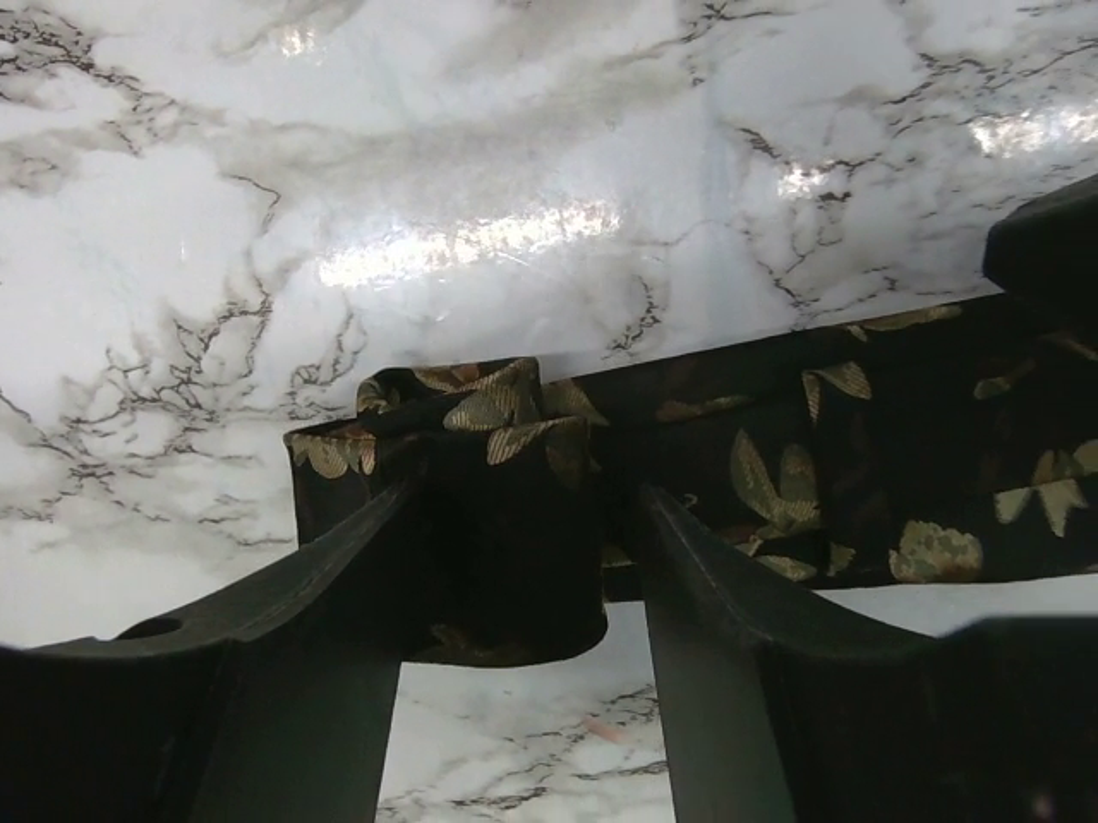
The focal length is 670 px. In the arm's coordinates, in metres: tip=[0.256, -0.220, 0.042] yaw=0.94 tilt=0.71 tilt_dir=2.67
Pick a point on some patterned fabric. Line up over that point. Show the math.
Patterned fabric: at (917, 446)
Where the gripper would land: (524, 504)
Error right in the picture ≈ 0.086 m
Error up in the picture ≈ 0.012 m
Picture right, in the arm's axes = (cos(yaw), sin(yaw)) = (cos(0.94), sin(0.94)) = (0.590, 0.808)
Picture up, in the arm's axes = (-sin(yaw), cos(yaw)) = (-0.808, 0.590)
Move = error right · picture right + error up · picture up = 0.086 · (0.590, 0.808) + 0.012 · (-0.808, 0.590) = (0.041, 0.077) m
Goal = tip + move = (0.256, -0.220) + (0.041, 0.077) = (0.297, -0.143) m
Length of the move = √(0.041² + 0.077²) = 0.087 m
Lined up before the move (within 0.02 m)? 0.087 ≥ 0.02, so no
